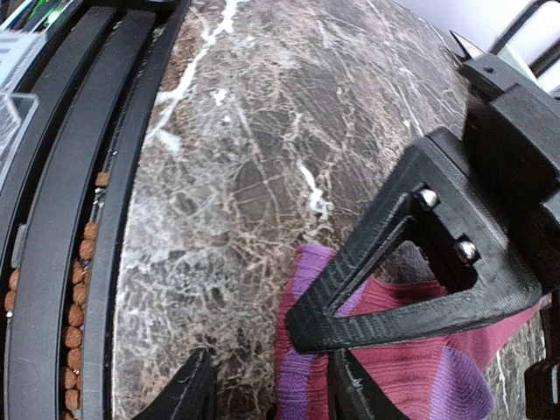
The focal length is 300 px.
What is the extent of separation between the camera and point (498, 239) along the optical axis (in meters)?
0.068

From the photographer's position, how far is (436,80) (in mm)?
275

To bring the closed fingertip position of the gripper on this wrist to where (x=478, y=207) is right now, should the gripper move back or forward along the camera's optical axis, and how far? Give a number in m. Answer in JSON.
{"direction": "back", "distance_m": 0.019}

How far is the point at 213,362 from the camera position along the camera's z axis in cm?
9.8

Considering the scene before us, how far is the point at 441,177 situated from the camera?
84 mm

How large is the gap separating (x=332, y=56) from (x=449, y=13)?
1.422ft

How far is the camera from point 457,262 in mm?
81

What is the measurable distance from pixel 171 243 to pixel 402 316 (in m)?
0.086

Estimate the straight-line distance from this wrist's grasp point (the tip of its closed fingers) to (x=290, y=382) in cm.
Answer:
1.5

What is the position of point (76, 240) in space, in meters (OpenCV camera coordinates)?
(-0.076, 0.012, 0.099)

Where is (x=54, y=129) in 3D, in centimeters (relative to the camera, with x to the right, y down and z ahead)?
(-10.3, -3.8, 11.3)

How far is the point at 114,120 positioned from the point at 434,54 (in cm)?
38.0

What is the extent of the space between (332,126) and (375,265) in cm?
10.0

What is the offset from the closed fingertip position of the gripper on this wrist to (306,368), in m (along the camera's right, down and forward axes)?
(0.013, 0.008, 0.008)

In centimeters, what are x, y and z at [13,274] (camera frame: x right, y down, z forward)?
(-10.1, 2.5, 8.5)

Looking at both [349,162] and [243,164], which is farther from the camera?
[349,162]

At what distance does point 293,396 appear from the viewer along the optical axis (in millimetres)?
97

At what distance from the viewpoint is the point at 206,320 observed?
0.342 feet

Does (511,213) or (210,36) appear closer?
(511,213)

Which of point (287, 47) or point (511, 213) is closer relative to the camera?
point (511, 213)

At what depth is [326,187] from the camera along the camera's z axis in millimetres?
150

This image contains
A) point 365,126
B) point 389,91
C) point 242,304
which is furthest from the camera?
point 389,91

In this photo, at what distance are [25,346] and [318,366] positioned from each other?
0.109 meters

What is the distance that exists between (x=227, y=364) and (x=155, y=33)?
18.8cm

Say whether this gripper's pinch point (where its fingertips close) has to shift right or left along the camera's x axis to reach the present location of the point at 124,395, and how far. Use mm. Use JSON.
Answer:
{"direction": "left", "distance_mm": 52}

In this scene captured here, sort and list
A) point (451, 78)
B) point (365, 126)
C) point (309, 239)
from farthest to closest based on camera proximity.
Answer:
point (451, 78)
point (365, 126)
point (309, 239)

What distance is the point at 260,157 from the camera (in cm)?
14.3
